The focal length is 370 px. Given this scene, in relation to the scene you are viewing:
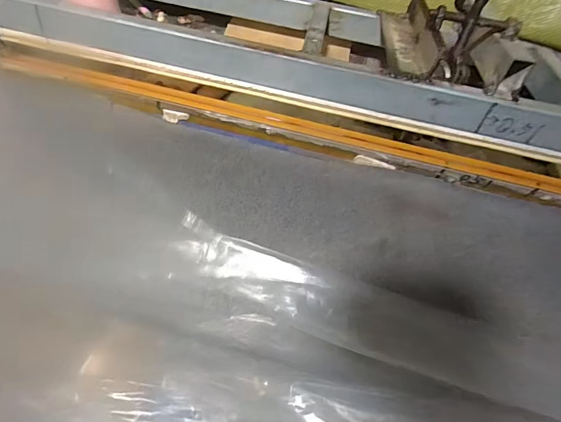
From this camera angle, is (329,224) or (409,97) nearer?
(409,97)

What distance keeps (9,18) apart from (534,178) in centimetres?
62.1

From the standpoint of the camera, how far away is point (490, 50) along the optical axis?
391mm

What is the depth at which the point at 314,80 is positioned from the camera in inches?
15.07

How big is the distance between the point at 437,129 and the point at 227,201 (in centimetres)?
23.9

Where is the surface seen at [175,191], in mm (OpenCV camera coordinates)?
(-127, -24, 431)

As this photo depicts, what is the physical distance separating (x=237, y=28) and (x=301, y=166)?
265mm

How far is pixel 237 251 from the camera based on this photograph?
37.6 cm

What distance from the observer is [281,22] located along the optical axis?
0.516 meters

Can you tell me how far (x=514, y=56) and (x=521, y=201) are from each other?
0.652ft

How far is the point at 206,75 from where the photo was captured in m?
0.397

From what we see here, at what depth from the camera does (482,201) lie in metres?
0.474

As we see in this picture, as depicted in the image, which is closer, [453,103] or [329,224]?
[453,103]

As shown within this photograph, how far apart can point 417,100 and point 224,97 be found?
0.246 meters

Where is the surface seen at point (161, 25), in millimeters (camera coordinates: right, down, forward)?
(-129, -201, 373)

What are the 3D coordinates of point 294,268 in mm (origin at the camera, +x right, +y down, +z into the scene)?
(12, 56, 379)

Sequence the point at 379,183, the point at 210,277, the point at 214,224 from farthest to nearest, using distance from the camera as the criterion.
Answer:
the point at 379,183, the point at 214,224, the point at 210,277

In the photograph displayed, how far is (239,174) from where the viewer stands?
17.82 inches

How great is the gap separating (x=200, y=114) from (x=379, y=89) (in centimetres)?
21.9

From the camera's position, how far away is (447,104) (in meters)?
0.379

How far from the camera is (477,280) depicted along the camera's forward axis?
0.444 m

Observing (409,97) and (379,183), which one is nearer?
(409,97)

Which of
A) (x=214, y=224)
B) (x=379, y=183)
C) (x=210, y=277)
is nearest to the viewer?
(x=210, y=277)
